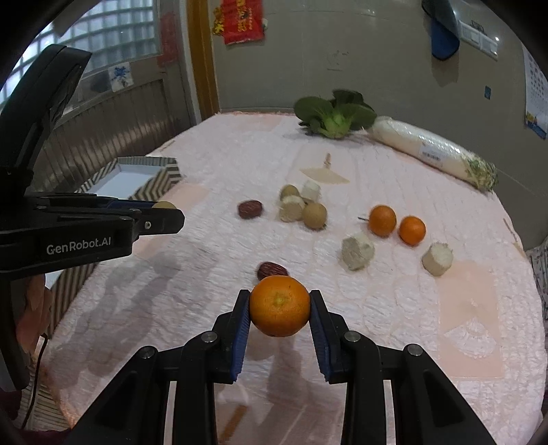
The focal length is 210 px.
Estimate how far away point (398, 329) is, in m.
0.141
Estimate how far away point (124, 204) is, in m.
0.127
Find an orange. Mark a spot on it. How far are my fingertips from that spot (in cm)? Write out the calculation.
Where the fingertips would meet: at (277, 300), depth ~ 12.9 cm
Orange: at (278, 302), depth ~ 10.3 cm
Ahead = object depth - fingertip depth = 10.3 - 12.9 = -2.6 cm
Right of the fingertips ~ 0.1 cm
Down from the fingertips ~ -0.7 cm
Straight-line distance = sqrt(ahead**2 + right**2 + down**2) = sqrt((-2.6)**2 + 0.1**2 + (-0.7)**2) = 2.7 cm
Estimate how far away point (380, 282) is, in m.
0.175
